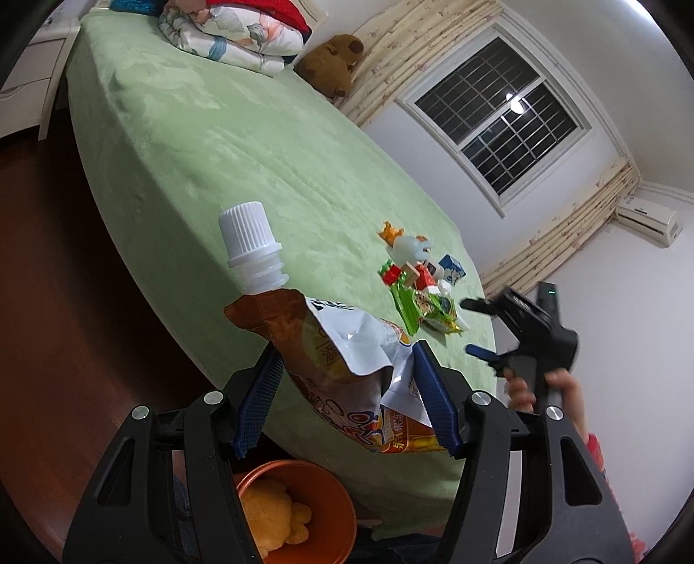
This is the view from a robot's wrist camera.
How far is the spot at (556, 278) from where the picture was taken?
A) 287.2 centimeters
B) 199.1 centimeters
B) 199.1 centimeters
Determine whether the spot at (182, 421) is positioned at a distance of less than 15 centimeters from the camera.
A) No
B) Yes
B) Yes
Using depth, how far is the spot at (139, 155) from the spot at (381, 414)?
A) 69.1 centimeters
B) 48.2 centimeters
B) 48.2 centimeters
